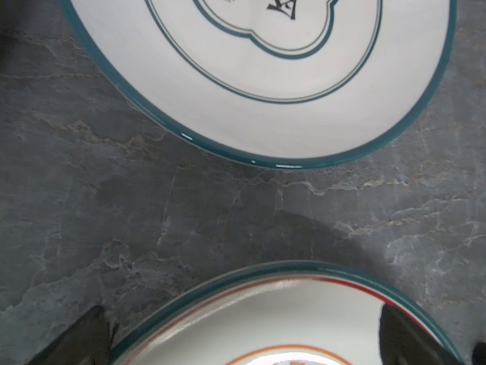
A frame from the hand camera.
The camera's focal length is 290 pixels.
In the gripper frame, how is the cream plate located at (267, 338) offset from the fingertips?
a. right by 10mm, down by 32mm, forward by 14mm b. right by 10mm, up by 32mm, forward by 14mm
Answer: a. right by 10mm, down by 32mm, forward by 14mm
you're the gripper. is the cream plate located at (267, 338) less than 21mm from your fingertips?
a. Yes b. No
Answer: b. No
